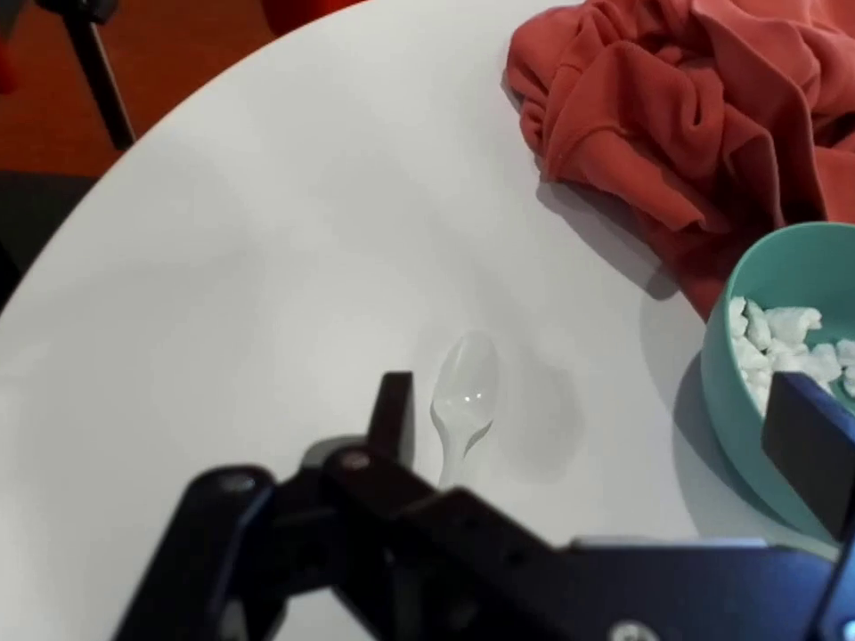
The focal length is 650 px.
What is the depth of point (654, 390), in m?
0.346
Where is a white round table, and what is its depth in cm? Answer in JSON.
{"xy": [230, 295], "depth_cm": 32.1}
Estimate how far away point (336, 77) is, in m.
0.423
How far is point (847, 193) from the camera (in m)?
0.368
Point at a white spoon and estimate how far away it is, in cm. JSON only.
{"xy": [465, 392], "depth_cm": 31.7}
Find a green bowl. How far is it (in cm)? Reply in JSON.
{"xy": [733, 445], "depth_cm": 30.0}
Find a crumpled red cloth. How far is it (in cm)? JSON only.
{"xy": [692, 117], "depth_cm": 35.5}
